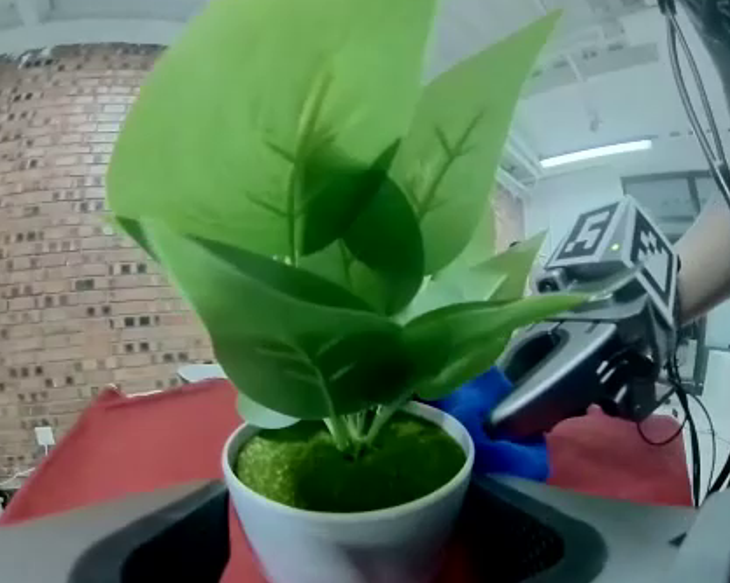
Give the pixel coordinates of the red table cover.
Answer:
[123, 436]

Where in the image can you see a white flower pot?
[347,534]

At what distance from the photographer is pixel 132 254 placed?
3.800 ft

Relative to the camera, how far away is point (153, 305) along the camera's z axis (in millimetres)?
1199

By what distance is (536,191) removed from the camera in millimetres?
4051

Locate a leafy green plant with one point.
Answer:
(315, 202)

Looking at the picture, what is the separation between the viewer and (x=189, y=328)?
4.272 ft

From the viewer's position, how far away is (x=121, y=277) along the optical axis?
1.116 meters

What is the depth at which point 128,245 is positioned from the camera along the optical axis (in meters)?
1.152

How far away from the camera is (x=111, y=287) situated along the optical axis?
107.6cm

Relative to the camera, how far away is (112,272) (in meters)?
1.090
